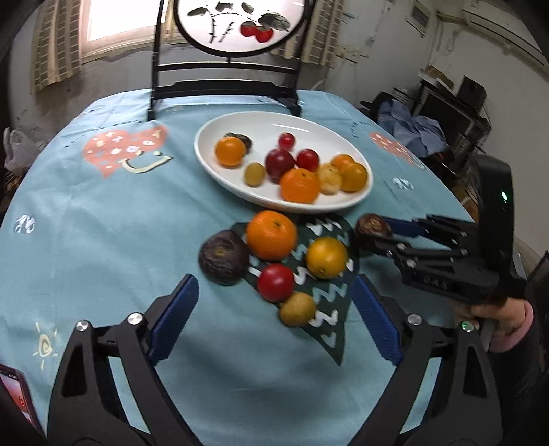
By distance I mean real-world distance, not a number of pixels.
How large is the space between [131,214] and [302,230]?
0.19m

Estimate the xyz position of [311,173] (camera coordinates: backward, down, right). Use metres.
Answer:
(-0.230, -0.049, 0.041)

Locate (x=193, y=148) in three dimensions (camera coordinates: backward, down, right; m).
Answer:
(-0.286, -0.103, -0.122)

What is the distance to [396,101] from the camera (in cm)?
96.3

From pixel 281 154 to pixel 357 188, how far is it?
10.6cm

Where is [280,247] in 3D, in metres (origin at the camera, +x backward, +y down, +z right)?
(-0.177, 0.025, 0.005)

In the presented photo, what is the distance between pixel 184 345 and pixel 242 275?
0.07 m

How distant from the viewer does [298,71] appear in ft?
1.43

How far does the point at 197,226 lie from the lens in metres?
0.20

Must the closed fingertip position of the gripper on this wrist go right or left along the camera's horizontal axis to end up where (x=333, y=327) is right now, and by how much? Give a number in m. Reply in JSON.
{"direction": "right", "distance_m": 0.051}

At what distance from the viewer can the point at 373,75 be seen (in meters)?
1.09

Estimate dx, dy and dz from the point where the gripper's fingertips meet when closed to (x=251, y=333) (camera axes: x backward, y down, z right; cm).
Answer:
(-1.4, 5.5, -1.7)

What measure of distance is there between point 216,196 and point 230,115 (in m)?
0.17

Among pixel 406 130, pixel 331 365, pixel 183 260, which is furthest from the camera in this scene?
pixel 406 130

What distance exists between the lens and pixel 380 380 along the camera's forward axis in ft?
0.41

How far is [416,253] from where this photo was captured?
0.468 feet

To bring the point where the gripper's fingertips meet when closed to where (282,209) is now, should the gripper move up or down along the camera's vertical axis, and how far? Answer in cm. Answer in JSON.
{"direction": "up", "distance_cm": 4.3}

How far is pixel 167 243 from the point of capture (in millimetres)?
179

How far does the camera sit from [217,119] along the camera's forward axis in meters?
0.30

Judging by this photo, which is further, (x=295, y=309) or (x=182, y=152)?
(x=182, y=152)

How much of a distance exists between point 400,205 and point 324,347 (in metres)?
0.26

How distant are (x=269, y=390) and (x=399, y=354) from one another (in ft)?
0.36

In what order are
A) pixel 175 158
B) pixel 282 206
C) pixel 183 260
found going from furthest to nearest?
pixel 175 158
pixel 282 206
pixel 183 260

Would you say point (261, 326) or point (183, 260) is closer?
point (261, 326)

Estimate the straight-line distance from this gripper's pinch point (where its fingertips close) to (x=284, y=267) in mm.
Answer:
37

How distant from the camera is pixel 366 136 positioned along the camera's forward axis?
45.2 centimetres

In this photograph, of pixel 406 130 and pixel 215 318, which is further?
pixel 406 130
